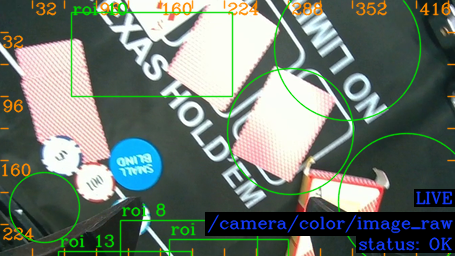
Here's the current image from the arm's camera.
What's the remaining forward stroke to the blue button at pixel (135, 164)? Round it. 10 cm
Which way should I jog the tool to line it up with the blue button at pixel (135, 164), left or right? left
